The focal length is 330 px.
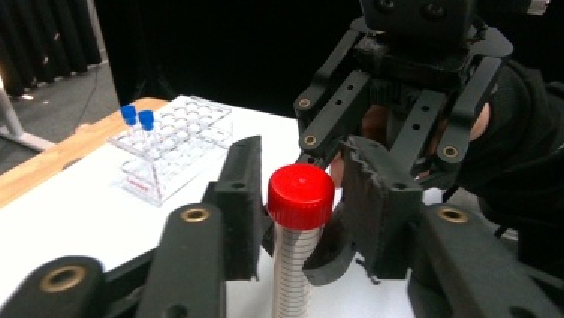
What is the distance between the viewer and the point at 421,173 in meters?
0.127

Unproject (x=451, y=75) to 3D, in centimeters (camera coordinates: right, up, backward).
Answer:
(7.2, 3.6, -13.9)

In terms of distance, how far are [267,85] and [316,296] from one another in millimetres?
910

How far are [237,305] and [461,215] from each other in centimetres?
27.4

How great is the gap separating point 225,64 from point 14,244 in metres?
0.956

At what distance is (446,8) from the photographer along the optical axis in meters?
0.128

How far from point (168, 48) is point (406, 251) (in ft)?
4.615

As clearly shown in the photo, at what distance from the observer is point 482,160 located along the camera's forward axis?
0.755ft

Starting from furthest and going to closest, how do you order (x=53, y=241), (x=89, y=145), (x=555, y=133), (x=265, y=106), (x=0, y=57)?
1. (x=0, y=57)
2. (x=265, y=106)
3. (x=89, y=145)
4. (x=53, y=241)
5. (x=555, y=133)

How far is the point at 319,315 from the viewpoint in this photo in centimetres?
29.8

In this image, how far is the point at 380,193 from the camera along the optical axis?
0.242ft

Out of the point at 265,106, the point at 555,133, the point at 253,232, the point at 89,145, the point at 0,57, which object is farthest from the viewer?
the point at 0,57

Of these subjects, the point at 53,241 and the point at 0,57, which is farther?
the point at 0,57

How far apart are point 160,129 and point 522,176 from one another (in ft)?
1.239

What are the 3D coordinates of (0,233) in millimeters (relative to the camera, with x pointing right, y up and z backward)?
(-312, -83, -351)

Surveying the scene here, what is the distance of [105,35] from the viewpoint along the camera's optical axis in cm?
134.5

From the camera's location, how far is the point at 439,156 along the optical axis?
0.122 meters

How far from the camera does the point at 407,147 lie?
0.129 meters

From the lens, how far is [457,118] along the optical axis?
0.429ft

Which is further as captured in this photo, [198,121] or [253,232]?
[198,121]

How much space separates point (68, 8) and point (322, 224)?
8.659 ft

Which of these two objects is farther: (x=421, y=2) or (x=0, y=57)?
(x=0, y=57)

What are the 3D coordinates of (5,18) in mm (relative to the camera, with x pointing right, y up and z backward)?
(-1556, 791, -1759)
